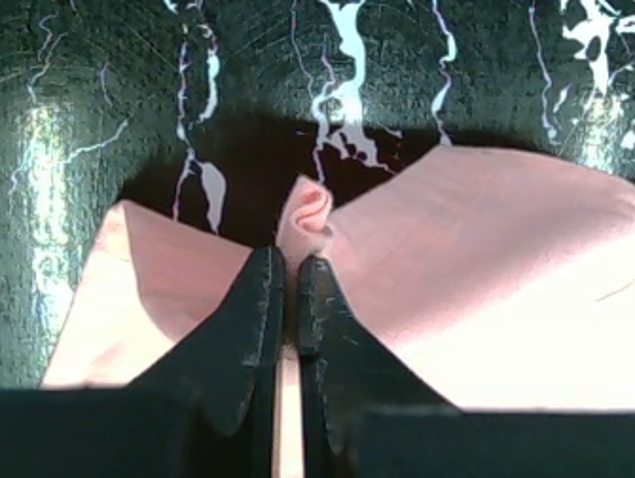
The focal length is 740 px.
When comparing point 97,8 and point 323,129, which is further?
point 323,129

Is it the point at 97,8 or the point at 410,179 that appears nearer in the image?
the point at 97,8

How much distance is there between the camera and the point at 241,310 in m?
0.12

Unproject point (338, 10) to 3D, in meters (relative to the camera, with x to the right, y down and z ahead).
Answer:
(0.008, -0.084, 0.267)

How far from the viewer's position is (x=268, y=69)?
0.27 m

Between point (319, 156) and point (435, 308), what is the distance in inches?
3.01

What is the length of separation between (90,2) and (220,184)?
81 millimetres

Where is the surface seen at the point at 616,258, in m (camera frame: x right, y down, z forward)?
(0.121, 0.008, 0.301)

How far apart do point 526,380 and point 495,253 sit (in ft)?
0.20

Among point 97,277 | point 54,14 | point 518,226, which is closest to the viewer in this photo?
point 54,14

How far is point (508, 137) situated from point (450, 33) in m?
0.05

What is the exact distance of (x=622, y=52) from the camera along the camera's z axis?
0.945 feet

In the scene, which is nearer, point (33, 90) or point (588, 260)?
point (33, 90)

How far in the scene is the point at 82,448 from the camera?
4.4 centimetres

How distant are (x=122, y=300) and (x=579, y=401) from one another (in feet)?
0.65

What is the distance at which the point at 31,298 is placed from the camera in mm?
282

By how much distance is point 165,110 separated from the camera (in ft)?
0.88

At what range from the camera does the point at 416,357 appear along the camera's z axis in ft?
0.30

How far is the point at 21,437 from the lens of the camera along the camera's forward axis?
37 mm

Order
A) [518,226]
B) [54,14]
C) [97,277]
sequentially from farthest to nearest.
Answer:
1. [518,226]
2. [97,277]
3. [54,14]

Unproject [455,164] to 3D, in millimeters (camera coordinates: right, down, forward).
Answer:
(54, -30, 290)

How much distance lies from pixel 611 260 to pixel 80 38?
0.729ft

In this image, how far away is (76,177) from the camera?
0.889 ft
